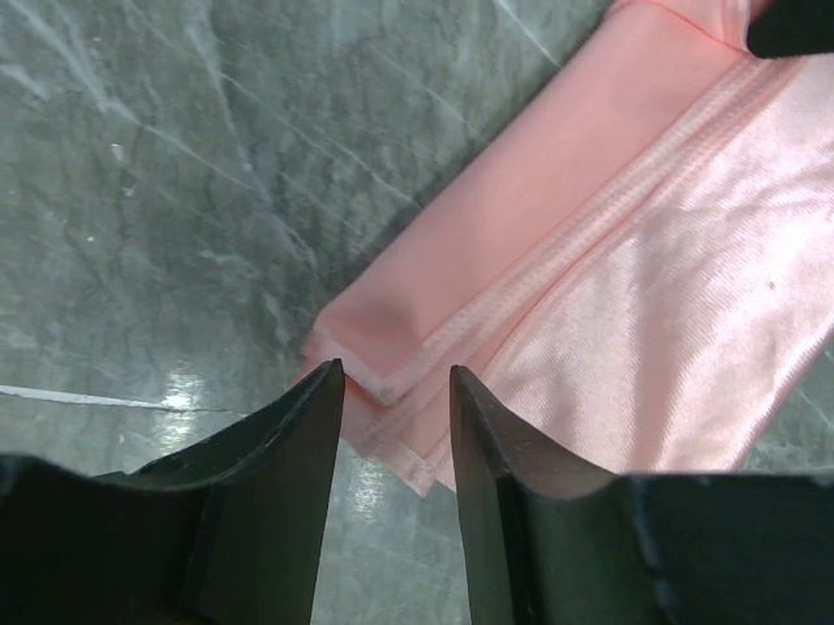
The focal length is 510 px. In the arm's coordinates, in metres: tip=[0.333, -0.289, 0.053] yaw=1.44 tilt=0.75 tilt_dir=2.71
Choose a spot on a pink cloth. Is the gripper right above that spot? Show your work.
Pink cloth: at (623, 266)
Where the gripper would land: (375, 352)
Offset right in the picture ≈ 0.102 m
Offset up in the picture ≈ 0.030 m
Picture right, in the arm's axes = (cos(yaw), sin(yaw)) = (cos(1.44), sin(1.44)) = (0.130, 0.991)
Picture up, in the arm's axes = (-sin(yaw), cos(yaw)) = (-0.991, 0.130)
Move = offset right × picture right + offset up × picture up = 0.102 × (0.130, 0.991) + 0.030 × (-0.991, 0.130) = (-0.016, 0.105) m
Target = tip + move = (0.333, -0.289) + (-0.016, 0.105) = (0.317, -0.184) m
Distance to move = √((-0.016)² + 0.105²) = 0.106 m
Lined up (within 0.02 m)? 0.106 ≥ 0.02, so no
